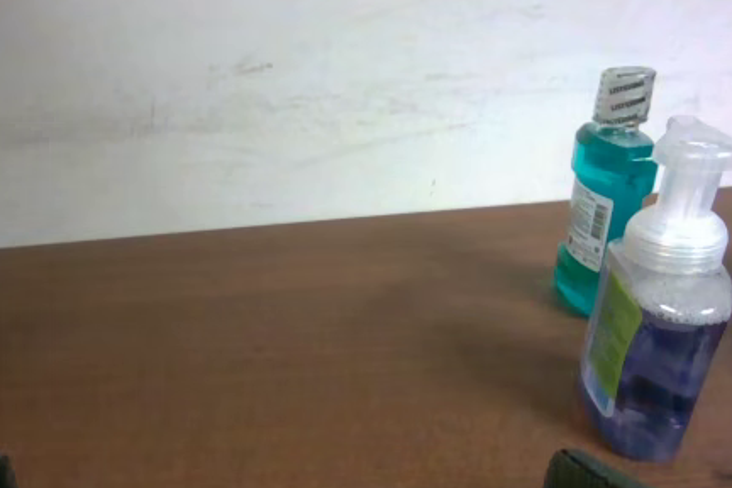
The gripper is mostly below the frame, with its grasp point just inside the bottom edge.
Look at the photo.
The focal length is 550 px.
Does the bottle at (665, 305) lie on the left-hand or right-hand side of the gripper?

Right

Approach-axis distance from fingertips to the bottle at (665, 305), please.

16.2 cm

